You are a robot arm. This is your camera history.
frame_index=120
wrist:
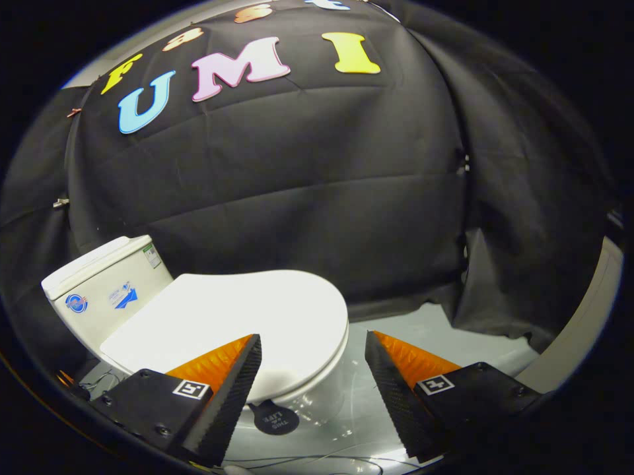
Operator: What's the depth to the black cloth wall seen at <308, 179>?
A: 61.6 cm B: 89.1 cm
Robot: A
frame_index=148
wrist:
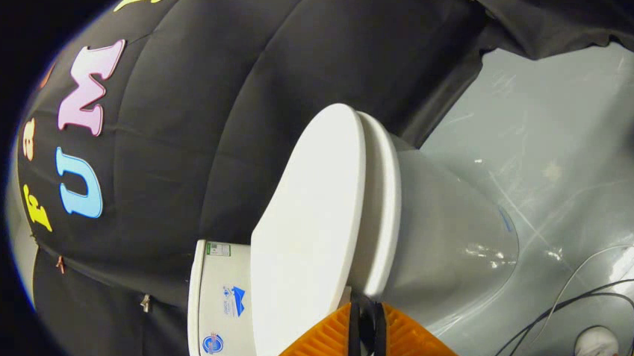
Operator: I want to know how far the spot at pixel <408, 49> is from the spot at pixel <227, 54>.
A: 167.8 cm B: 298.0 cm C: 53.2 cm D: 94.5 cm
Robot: C
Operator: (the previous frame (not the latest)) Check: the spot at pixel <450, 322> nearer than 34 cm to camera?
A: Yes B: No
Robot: B
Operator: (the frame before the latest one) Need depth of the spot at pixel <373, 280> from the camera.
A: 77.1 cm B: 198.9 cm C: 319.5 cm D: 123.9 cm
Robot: A
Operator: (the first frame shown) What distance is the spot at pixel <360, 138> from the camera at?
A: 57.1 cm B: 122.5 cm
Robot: A
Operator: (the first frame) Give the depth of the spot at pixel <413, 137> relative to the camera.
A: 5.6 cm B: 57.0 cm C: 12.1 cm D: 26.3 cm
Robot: B
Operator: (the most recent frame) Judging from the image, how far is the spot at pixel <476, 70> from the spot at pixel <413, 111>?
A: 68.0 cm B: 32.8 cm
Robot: B
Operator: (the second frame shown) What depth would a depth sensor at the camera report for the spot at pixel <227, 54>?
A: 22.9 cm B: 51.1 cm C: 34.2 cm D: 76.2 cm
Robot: B
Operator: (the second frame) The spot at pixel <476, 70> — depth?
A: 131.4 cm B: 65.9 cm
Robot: B
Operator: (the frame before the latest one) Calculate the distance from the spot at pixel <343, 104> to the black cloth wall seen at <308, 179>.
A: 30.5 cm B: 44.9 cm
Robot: A
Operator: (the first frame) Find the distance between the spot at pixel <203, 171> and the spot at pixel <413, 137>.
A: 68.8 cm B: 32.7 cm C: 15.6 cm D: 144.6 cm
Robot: A
